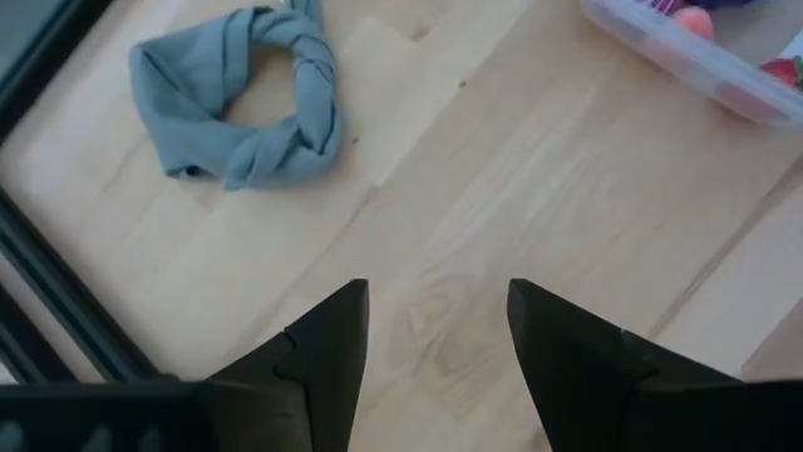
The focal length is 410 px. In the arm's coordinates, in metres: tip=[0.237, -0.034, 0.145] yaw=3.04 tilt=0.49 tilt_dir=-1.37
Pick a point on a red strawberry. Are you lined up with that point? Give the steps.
Red strawberry: at (784, 68)
Spot straight below the gripper: (460, 288)
Offset right in the picture ≈ 0.176 m
Offset up in the picture ≈ 0.116 m
Picture right, in the arm's axes = (cos(yaw), sin(yaw)) = (cos(3.04), sin(3.04)) = (-0.995, 0.101)
Picture up, in the arm's axes = (-sin(yaw), cos(yaw)) = (-0.101, -0.995)
Move = offset right · picture right + offset up · picture up = 0.176 · (-0.995, 0.101) + 0.116 · (-0.101, -0.995) = (-0.187, -0.098) m
Target = tip + move = (0.237, -0.034) + (-0.187, -0.098) = (0.050, -0.132) m
Length of the move = √((-0.187)² + (-0.098)²) = 0.211 m
Lined up (within 0.02 m)? 0.211 ≥ 0.02, so no
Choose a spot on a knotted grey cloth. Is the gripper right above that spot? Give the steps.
Knotted grey cloth: at (191, 63)
Spot straight below the gripper: (460, 288)
Offset right in the picture ≈ -0.190 m
Offset up in the picture ≈ 0.163 m
Picture right, in the arm's axes = (cos(yaw), sin(yaw)) = (cos(3.04), sin(3.04)) = (-0.995, 0.101)
Picture up, in the arm's axes = (-sin(yaw), cos(yaw)) = (-0.101, -0.995)
Move = offset right · picture right + offset up · picture up = -0.190 · (-0.995, 0.101) + 0.163 · (-0.101, -0.995) = (0.173, -0.181) m
Target = tip + move = (0.237, -0.034) + (0.173, -0.181) = (0.410, -0.215) m
Length of the move = √(0.173² + (-0.181)²) = 0.250 m
Lined up (within 0.02 m)? 0.250 ≥ 0.02, so no
